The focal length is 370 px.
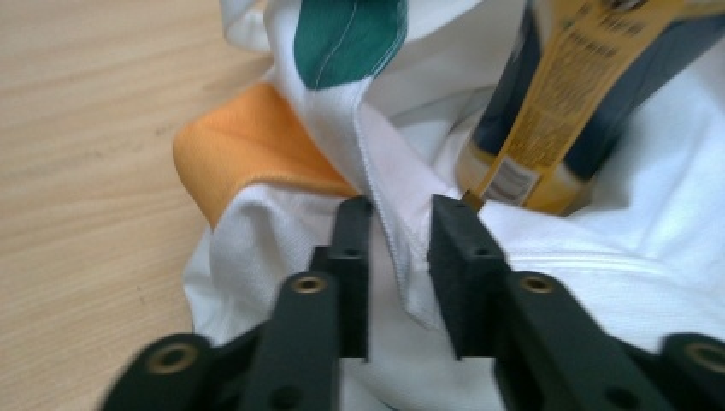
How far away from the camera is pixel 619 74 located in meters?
0.109

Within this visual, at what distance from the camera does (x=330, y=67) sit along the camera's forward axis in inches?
3.82

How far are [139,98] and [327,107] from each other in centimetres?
18.7

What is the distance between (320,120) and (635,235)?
4.65 inches

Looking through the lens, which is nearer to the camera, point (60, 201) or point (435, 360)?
point (435, 360)

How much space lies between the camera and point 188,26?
0.867ft

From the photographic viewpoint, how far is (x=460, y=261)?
0.255 feet

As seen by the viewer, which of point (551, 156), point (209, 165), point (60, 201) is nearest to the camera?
point (209, 165)

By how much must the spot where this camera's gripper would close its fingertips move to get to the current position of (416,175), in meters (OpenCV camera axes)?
(0.009, -0.018, 0.020)

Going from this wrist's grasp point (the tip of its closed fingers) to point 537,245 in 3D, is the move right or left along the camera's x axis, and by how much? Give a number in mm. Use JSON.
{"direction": "right", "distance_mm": 39}

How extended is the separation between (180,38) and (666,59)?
0.896ft

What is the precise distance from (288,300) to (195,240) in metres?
0.129

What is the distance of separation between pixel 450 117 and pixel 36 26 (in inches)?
11.63

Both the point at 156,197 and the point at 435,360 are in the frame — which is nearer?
the point at 435,360

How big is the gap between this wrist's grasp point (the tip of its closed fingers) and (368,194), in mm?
20

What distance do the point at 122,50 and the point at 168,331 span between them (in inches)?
7.94

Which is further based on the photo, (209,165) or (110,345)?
(110,345)

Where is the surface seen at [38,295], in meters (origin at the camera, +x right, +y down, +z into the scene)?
(-0.142, 0.039, 0.161)

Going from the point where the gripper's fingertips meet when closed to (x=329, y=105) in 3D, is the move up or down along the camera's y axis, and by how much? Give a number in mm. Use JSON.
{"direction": "up", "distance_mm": 33}

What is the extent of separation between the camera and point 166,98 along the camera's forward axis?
0.226 m

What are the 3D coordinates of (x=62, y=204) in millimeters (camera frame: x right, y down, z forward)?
(-152, -1, 185)

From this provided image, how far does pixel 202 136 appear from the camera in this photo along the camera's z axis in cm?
12.4

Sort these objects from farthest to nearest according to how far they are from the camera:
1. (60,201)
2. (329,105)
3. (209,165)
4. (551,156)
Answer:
1. (60,201)
2. (551,156)
3. (209,165)
4. (329,105)

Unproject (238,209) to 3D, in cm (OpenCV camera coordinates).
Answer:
(-3.4, 0.1, 10.1)

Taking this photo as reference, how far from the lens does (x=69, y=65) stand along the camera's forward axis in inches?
9.45

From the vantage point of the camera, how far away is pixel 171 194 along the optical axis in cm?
19.0

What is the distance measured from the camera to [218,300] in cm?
14.7
